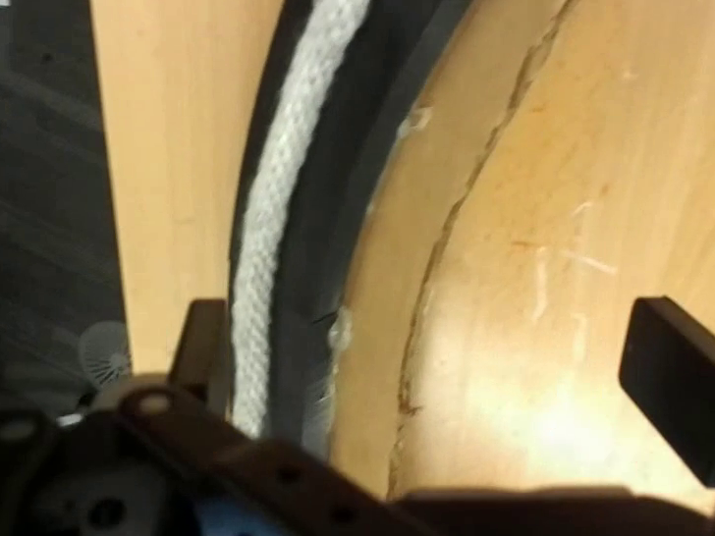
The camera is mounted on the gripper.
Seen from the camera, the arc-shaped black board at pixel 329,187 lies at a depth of 29cm.
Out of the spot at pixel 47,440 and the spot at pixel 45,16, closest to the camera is the spot at pixel 47,440.
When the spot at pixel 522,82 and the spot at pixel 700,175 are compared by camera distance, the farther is the spot at pixel 700,175.
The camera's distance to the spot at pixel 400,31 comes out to 26cm.
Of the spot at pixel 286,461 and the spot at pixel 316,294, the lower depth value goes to the spot at pixel 286,461.
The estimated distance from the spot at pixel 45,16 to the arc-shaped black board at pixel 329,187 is 127cm.
